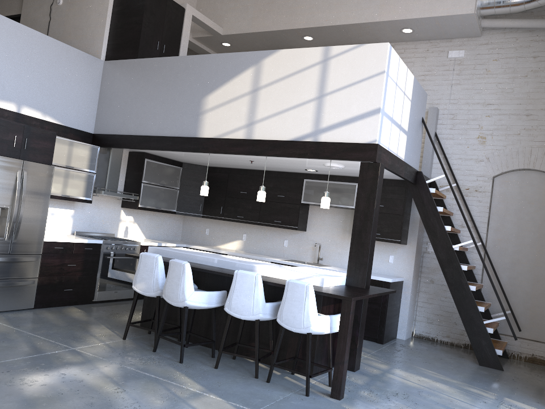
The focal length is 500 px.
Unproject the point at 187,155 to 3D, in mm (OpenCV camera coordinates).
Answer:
(-1288, -747, 7637)

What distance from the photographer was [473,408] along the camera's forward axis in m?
4.48

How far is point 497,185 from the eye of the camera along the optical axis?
728 centimetres

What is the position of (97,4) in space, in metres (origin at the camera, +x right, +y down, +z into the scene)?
(-2.66, -3.04, 7.69)

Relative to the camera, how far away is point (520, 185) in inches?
281

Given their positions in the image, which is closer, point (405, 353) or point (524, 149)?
point (405, 353)

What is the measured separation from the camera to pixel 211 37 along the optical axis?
911 cm

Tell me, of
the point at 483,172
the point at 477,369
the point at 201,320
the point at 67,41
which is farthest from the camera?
the point at 67,41

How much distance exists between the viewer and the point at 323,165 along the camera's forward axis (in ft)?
22.3

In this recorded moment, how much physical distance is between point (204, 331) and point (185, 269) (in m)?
1.00

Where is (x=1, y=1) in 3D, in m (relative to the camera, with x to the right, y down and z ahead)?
(-4.87, -3.64, 9.12)

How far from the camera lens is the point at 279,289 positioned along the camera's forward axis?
506 cm

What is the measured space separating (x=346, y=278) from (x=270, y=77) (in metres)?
2.55

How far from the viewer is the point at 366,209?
5.30 metres

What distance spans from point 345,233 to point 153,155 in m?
3.31

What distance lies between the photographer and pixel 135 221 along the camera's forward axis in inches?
331

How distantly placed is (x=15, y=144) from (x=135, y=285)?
2.21 m

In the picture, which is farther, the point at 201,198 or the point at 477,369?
the point at 201,198

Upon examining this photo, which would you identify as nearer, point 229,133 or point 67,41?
point 229,133

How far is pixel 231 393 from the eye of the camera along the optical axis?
408cm

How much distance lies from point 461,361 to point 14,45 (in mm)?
6870

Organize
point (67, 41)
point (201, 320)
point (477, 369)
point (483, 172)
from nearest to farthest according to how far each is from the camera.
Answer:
point (201, 320)
point (477, 369)
point (483, 172)
point (67, 41)

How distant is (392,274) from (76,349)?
14.8 feet
